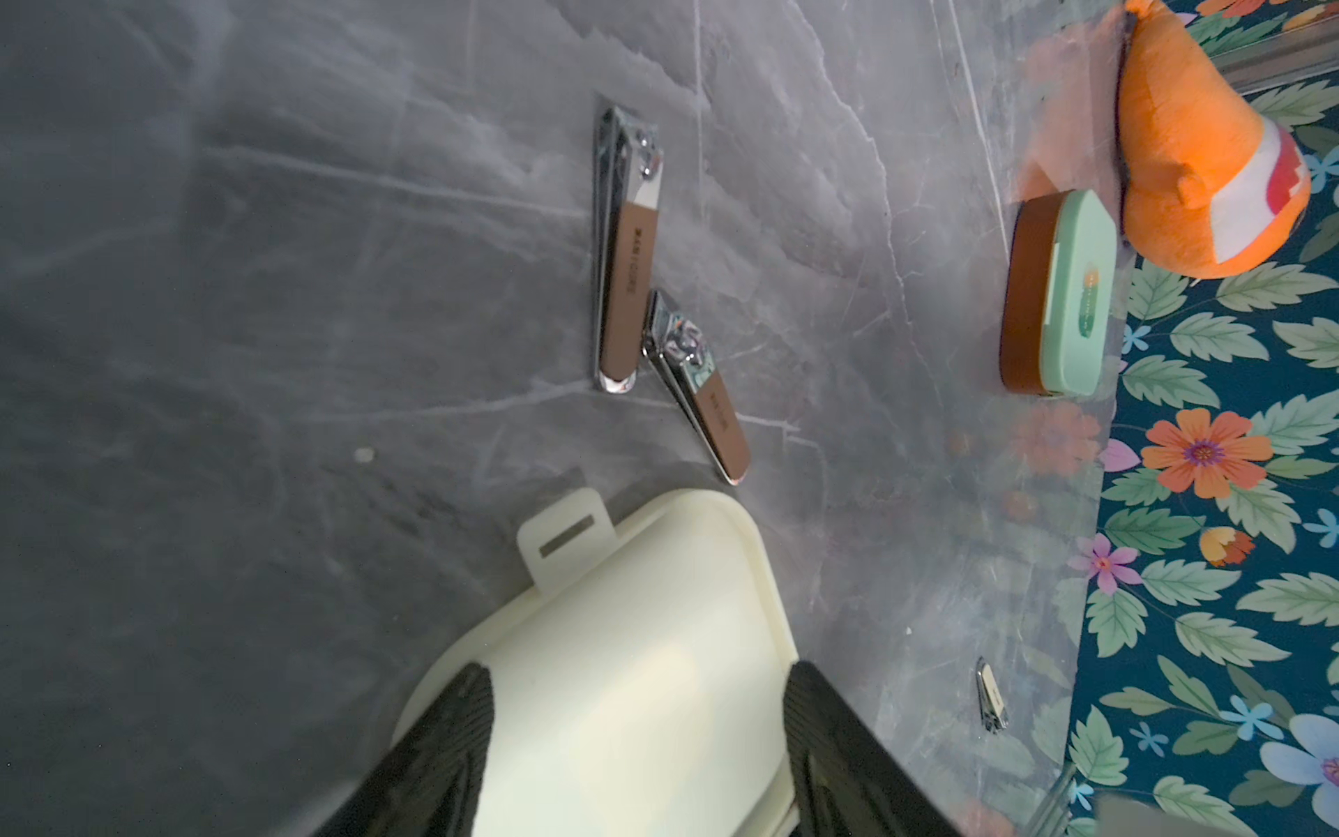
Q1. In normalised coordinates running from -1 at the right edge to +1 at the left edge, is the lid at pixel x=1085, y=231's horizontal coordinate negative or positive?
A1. Negative

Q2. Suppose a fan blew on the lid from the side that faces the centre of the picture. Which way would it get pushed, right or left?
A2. Right

